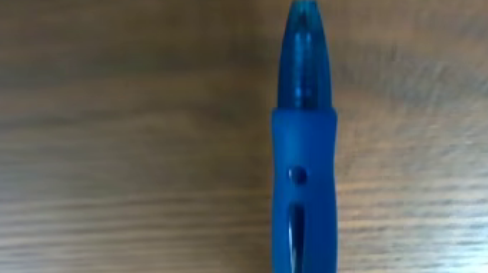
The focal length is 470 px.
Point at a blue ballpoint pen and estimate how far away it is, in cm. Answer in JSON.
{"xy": [304, 117], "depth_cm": 8.2}
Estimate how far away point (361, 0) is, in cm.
9.6
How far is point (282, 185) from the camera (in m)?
0.085
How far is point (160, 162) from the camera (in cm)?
10.7
